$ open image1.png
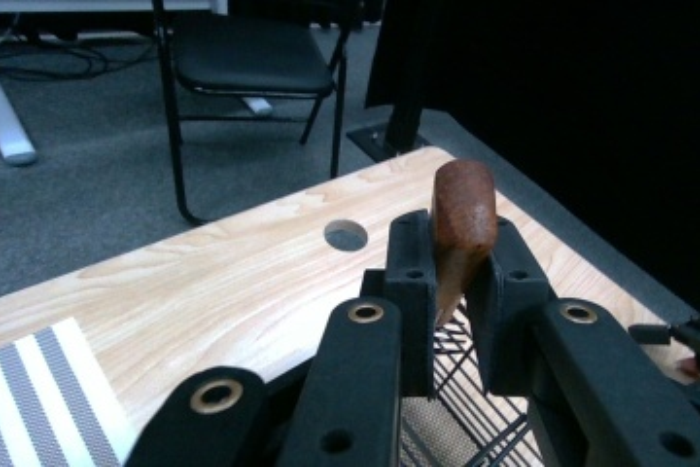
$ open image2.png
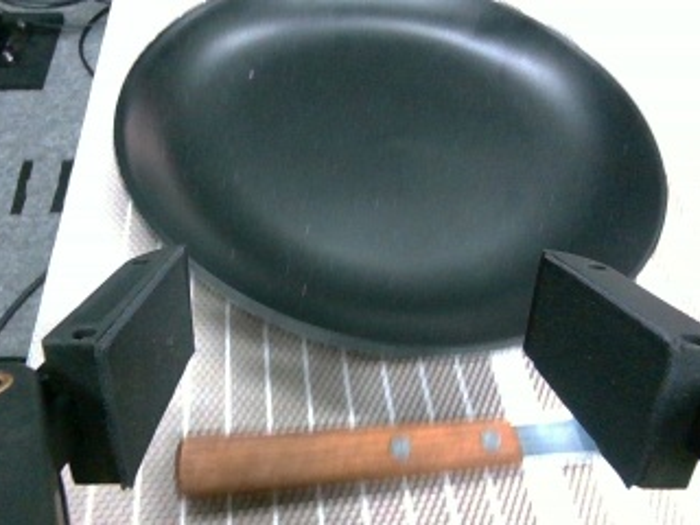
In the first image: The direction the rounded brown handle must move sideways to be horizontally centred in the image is left.
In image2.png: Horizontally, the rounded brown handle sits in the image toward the left.
